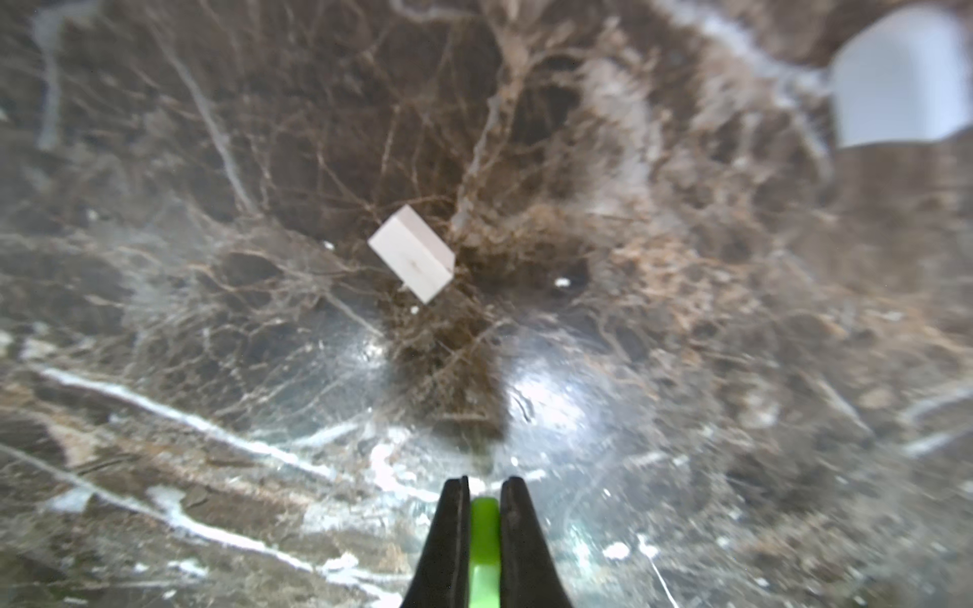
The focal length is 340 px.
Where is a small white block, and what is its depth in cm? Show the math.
Position in the image: (411, 259)
Edges: (384, 221), (445, 286)
Apparent size = √((445 - 384)² + (286 - 221)²) = 89 px
True size ≈ 1.6 cm
Depth = focal length × true size / apparent size = 340 × 1.6 / 89 = 6.1 cm
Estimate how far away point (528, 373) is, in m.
0.098
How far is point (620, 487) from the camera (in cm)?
11.6
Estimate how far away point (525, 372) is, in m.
0.097
